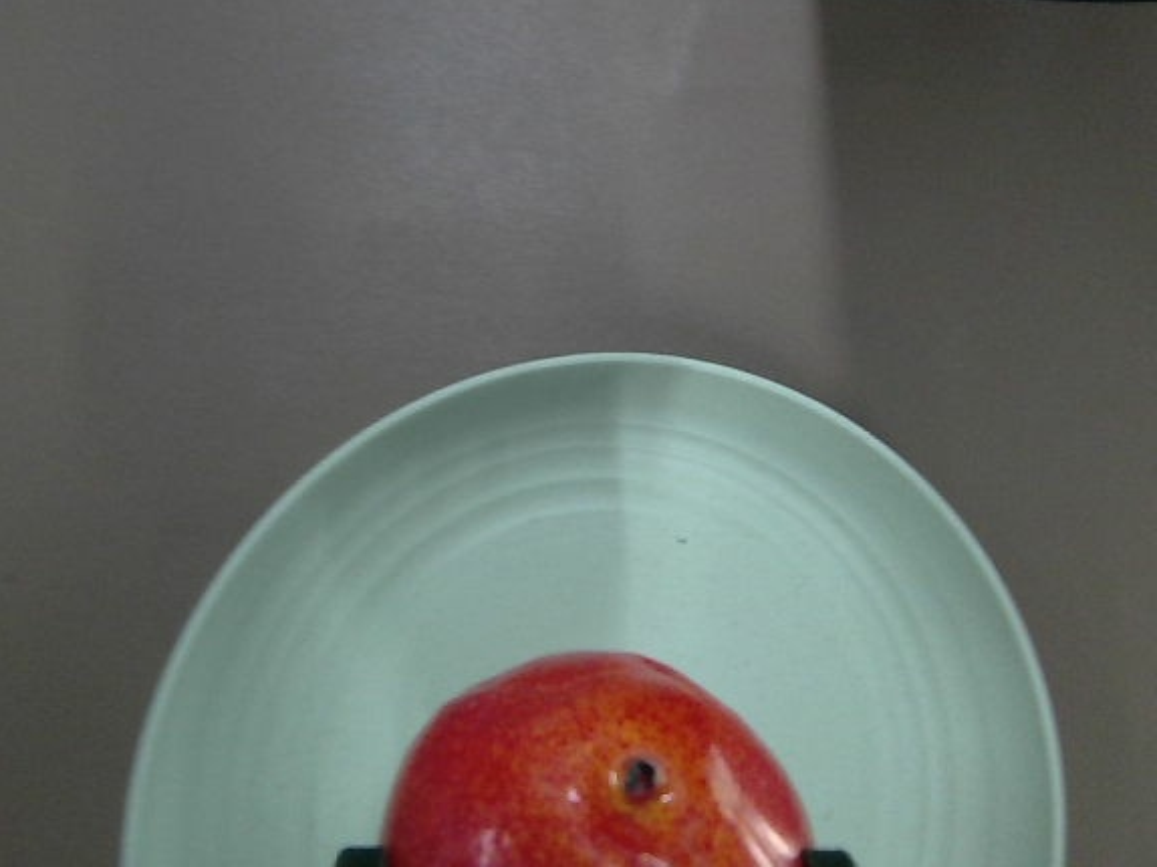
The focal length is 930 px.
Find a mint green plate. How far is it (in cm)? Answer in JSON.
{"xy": [680, 513], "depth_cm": 26.2}
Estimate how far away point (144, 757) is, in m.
0.231
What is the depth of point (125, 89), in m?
0.283
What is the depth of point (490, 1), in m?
0.296
